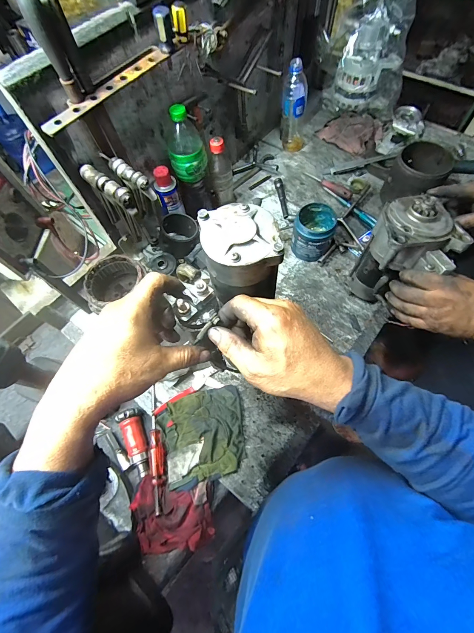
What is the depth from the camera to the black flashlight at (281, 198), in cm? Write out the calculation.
Edges: (276, 177), (287, 219)
Physical size parallel to the image plane ≈ 11.5 cm
Size in the image = √((287 − 276)² + (219 − 177)²) = 43 px
Focal length ≈ 280 px
Distance = focal length × physical size / size in the image = 280 × 11.5 / 43 = 74.9 cm
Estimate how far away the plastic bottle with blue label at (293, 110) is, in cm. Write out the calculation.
Edges: (297, 57), (291, 152)
Physical size parallel to the image plane ≈ 25.8 cm
Size in the image = √((297 − 291)² + (152 − 57)²) = 95 px
Distance = focal length × physical size / size in the image = 280 × 25.8 / 95 = 76.0 cm
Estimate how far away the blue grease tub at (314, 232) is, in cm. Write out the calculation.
Edges: (314, 202), (314, 262)
Physical size parallel to the image plane ≈ 13.9 cm
Size in the image = 262 − 202 = 60 px
Distance = focal length × physical size / size in the image = 280 × 13.9 / 60 = 64.9 cm
